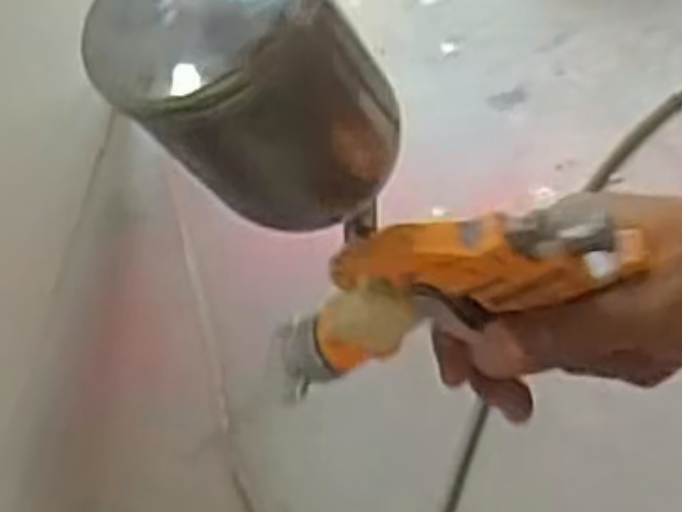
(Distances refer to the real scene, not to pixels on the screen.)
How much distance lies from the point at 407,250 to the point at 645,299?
89mm

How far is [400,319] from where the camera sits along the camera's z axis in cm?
42.8

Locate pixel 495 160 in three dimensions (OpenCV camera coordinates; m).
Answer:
(0.150, -0.093, 1.088)

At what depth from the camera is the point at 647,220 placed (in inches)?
15.81

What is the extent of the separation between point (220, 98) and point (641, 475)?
602mm

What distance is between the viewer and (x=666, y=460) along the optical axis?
849mm

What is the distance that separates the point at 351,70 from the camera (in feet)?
1.329

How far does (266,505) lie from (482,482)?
0.545 ft

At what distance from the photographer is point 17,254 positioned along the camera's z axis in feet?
4.633

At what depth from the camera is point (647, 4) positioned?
1241 millimetres

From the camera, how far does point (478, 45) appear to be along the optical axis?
1.230 metres

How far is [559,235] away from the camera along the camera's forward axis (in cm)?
38.8

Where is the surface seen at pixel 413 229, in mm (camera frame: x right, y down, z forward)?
(25, -9, 381)

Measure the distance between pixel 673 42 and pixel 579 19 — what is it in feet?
0.352

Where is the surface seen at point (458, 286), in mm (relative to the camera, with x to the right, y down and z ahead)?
(41, 10, 397)

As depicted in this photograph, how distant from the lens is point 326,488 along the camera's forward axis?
903 mm
